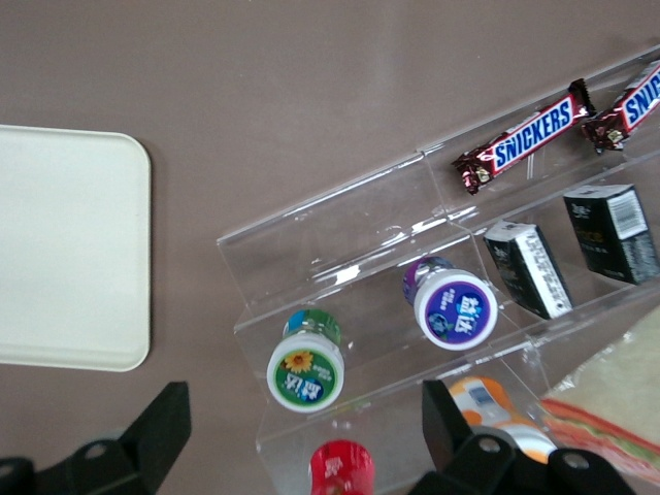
### Suppose a caption reads 'the orange-lidded bottle @ x=494, y=407 appears on the right side of the red-lidded bottle @ x=340, y=465'. Is the caption correct?
yes

### Along the image's horizontal, which way should someone push the red-lidded bottle @ x=340, y=465 to move it toward the orange-lidded bottle @ x=494, y=407, left or right?
right

